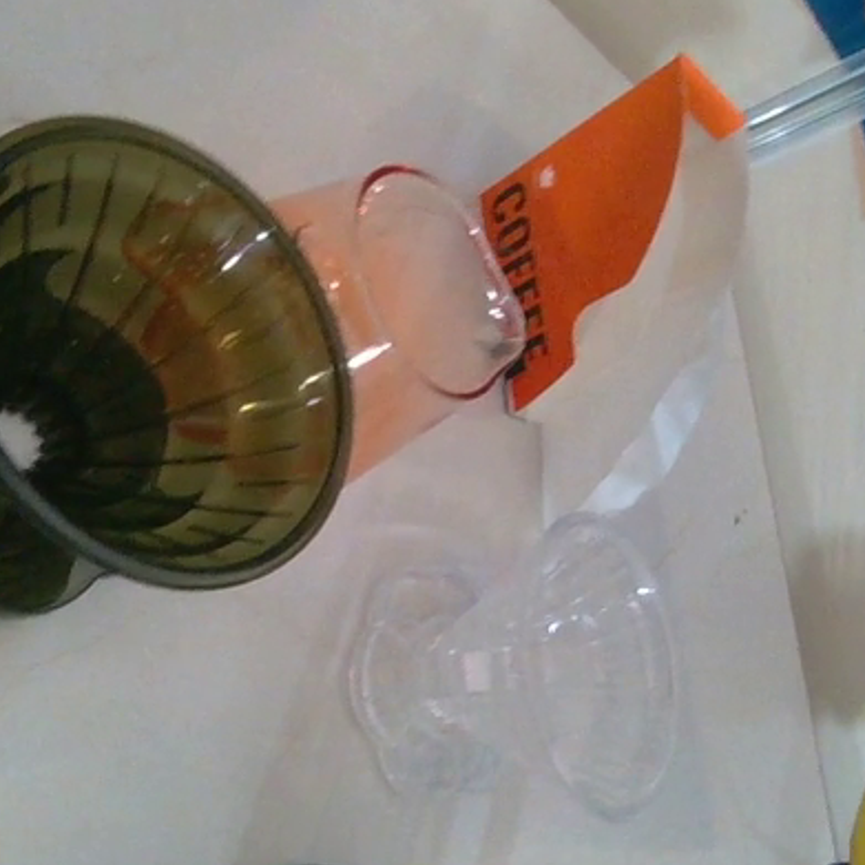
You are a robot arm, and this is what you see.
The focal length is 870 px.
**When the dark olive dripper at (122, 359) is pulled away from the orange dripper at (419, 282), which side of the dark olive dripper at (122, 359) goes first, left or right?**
left

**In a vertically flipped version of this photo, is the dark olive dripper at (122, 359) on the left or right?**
left

